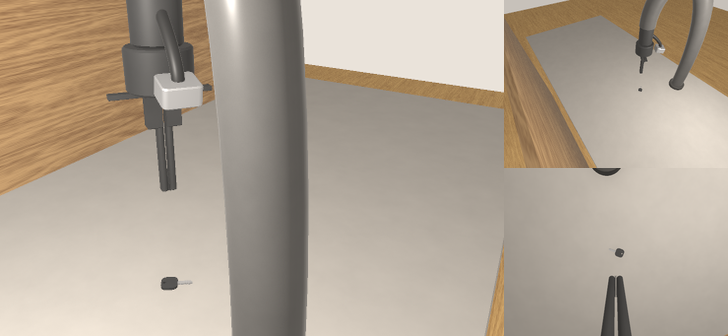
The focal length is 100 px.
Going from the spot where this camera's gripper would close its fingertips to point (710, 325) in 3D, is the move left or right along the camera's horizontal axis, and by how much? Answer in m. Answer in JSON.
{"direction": "right", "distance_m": 0.308}

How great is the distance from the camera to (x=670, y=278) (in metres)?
0.297

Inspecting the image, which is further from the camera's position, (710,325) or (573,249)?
(710,325)

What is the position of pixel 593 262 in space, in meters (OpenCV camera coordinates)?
(-0.065, 0.030, 0.284)

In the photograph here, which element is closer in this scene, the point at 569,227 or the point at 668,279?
the point at 569,227

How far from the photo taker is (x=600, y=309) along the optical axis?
309 mm

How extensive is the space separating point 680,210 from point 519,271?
0.472m

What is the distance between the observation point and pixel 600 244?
27.5 centimetres

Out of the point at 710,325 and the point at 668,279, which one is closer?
the point at 668,279

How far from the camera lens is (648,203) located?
261mm

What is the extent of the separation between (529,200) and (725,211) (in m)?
0.512

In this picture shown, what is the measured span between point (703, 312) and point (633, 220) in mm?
365

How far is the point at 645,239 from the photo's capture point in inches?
10.87

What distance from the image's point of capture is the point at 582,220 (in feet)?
0.865

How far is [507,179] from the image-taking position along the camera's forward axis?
0.801 feet

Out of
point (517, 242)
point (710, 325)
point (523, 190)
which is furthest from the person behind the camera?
point (710, 325)

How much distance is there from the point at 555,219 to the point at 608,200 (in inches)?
5.82

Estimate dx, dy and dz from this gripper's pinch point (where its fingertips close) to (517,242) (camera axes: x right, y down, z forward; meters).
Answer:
(-0.264, -0.065, 0.127)

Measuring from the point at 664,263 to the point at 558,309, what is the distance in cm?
34.7

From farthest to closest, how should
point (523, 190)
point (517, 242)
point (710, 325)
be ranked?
point (710, 325), point (517, 242), point (523, 190)

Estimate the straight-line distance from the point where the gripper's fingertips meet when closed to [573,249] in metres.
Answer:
0.183

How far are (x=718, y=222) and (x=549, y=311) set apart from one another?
550 millimetres

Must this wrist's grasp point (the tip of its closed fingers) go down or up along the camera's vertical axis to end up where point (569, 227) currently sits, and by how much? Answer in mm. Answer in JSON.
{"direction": "up", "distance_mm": 105}

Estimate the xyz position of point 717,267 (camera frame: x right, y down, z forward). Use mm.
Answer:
(297, 46, 295)

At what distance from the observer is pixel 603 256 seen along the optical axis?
281mm

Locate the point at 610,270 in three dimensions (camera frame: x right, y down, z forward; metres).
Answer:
(-0.016, 0.055, 0.289)

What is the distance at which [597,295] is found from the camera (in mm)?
301
